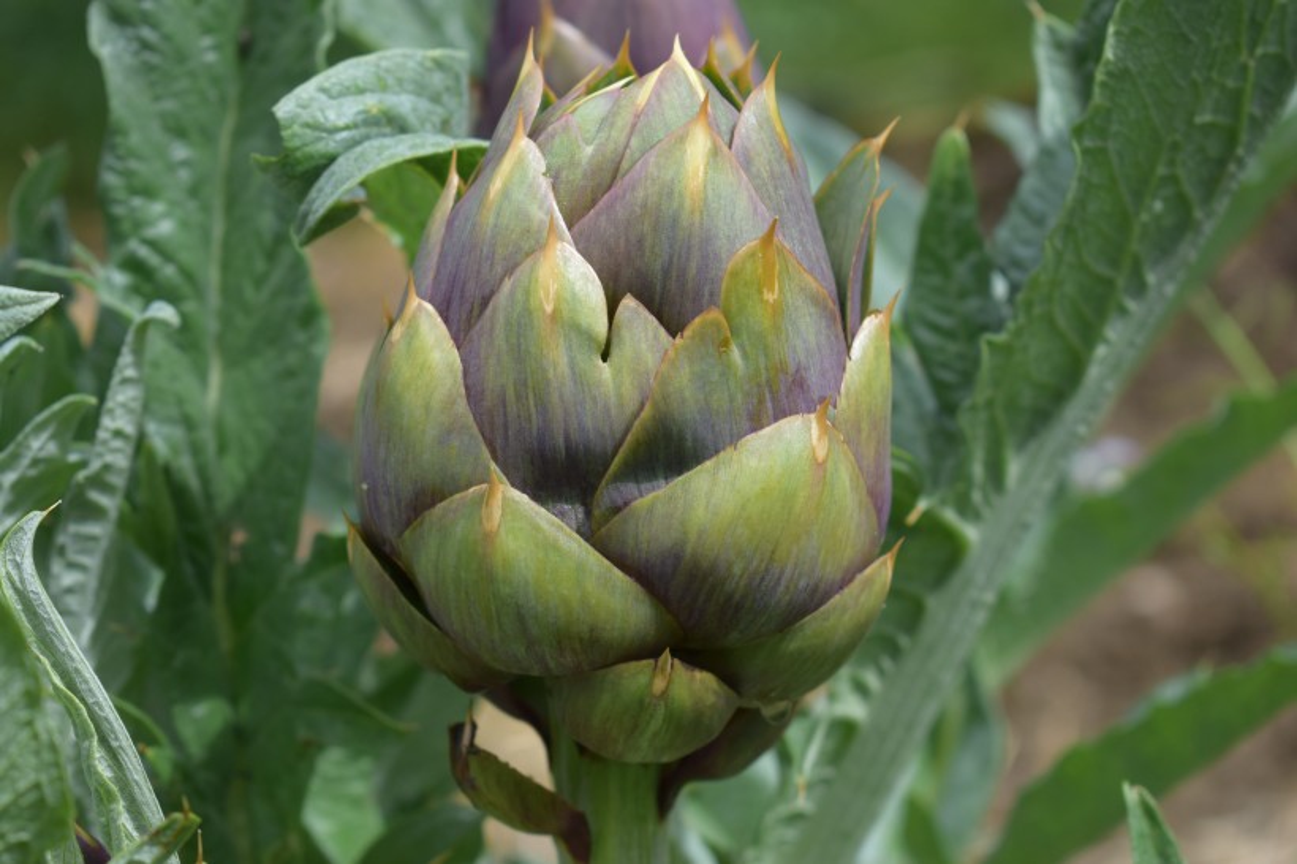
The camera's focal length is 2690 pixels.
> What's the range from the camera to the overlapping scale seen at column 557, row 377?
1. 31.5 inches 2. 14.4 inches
2
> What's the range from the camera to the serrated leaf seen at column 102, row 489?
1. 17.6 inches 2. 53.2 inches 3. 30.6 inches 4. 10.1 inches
1
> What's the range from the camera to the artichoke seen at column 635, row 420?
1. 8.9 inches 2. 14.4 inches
2
